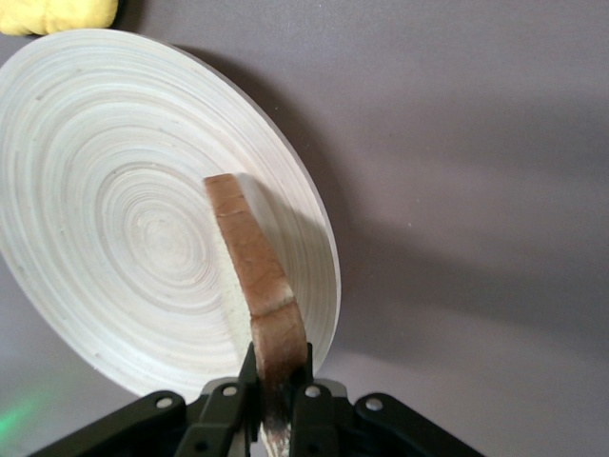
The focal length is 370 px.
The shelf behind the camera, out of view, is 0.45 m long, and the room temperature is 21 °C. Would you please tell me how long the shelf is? 0.45 m
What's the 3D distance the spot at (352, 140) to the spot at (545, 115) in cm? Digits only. 10.0
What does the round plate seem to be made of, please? Wood or bamboo
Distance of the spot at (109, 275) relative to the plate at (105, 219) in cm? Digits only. 4.8
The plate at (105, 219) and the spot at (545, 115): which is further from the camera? plate at (105, 219)
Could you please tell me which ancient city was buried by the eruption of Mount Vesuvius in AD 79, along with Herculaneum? The city of Pompeii was buried by that eruption.
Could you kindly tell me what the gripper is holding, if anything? What looks like a slice of bread
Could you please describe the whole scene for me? A black gripper holds what looks like a slice of bread, seen crust-side up, over a pale round plate with a swirling ring pattern. The plate rests on a plain greyish surface with soft shadows to the right. Part of a yellow, fabric-like item shows in the top left corner, and there is a faint green glow at the lower left.
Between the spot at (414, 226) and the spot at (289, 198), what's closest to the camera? spot at (289, 198)
